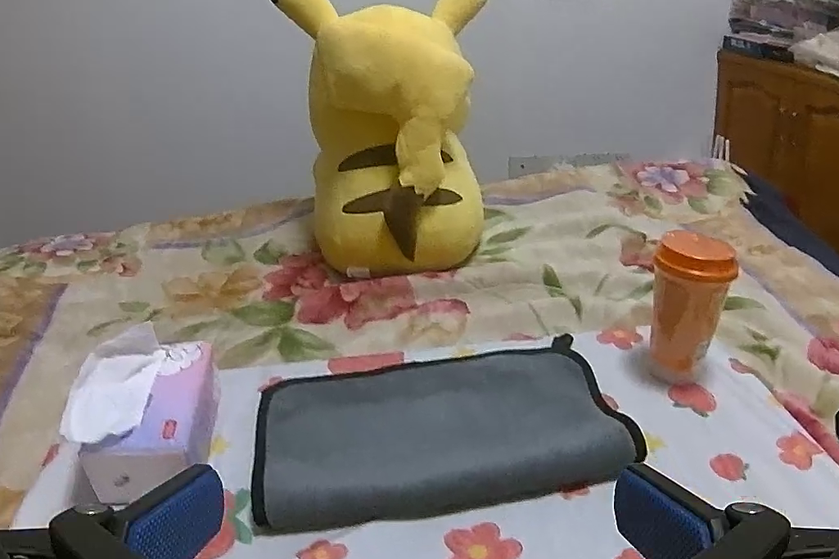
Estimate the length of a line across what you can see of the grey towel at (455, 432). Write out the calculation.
True size ≈ 29.5 cm
Edge pixels: (254, 465), (609, 408)
Size in pixels = √((609 − 254)² + (465 − 408)²) = 360 px
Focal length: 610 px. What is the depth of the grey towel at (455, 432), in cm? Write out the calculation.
Distance = focal length × true size / size in pixels = 610 × 29.5 / 360 = 50.0 cm
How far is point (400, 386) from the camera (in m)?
0.548
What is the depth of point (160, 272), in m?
0.850
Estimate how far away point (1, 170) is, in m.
1.503
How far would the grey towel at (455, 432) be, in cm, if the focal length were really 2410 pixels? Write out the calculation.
Distance = focal length × true size / size in pixels = 2410 × 29.5 / 360 = 197.5 cm
